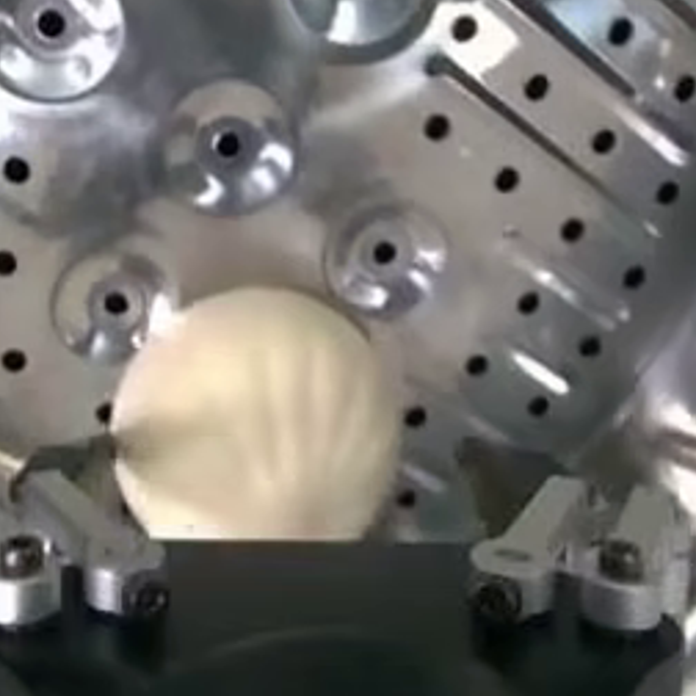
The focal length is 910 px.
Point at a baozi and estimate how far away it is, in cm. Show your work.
Pixel: (252, 421)
Opposite edges: (117, 414), (401, 414)
Size in pixels = 401 - 117 = 284 px
True size ≈ 7.8 cm
Depth = focal length · true size / size in pixels = 910 · 7.8 / 284 = 25.0 cm
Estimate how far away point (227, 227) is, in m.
0.235
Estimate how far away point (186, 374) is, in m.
0.240
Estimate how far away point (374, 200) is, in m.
0.238
